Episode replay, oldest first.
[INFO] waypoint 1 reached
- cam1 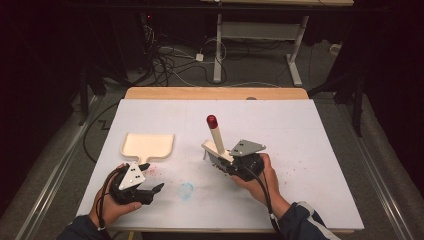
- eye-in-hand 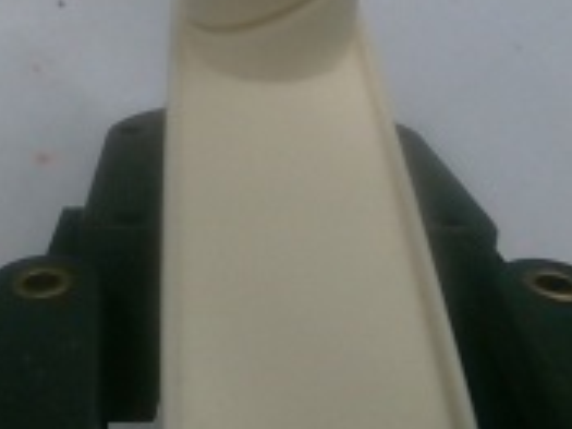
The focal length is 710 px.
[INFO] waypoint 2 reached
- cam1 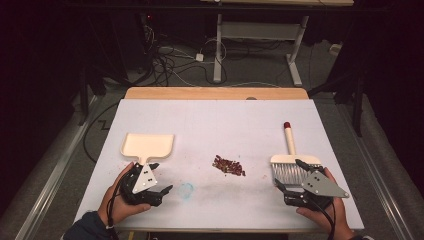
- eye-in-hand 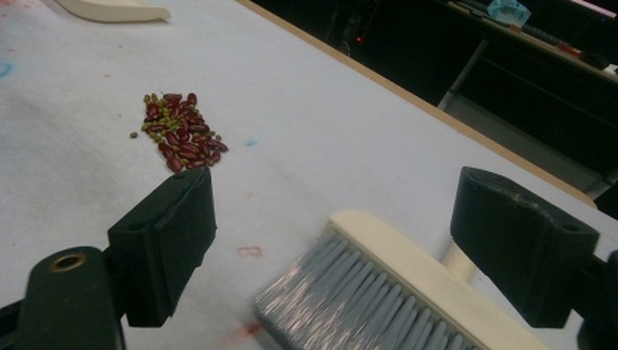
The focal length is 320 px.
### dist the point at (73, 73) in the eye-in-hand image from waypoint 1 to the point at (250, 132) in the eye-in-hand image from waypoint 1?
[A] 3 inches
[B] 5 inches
[B]

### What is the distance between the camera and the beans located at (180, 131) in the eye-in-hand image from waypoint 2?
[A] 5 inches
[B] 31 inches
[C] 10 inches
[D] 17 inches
[C]

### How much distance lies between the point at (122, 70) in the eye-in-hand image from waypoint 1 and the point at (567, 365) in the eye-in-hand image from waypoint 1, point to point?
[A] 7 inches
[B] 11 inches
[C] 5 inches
[A]

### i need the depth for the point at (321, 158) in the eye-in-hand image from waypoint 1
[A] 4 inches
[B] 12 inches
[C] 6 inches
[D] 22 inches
[A]

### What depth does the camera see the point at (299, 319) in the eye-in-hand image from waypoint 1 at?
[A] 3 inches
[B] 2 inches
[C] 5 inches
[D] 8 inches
[A]

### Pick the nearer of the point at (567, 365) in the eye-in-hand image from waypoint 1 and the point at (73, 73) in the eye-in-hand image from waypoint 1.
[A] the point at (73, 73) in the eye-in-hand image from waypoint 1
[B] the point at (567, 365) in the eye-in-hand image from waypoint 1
[B]

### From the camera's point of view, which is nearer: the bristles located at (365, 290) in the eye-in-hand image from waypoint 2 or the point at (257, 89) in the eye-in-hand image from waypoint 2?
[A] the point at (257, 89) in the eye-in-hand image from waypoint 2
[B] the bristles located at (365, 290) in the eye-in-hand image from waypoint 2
[B]

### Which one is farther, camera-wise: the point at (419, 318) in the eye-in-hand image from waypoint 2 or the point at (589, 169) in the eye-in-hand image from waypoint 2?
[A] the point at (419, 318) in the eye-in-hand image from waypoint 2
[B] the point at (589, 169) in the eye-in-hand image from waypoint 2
[B]

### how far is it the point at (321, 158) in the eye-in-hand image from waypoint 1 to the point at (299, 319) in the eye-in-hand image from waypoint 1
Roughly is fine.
1 inch

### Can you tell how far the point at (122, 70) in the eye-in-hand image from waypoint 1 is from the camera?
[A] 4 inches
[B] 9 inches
[B]

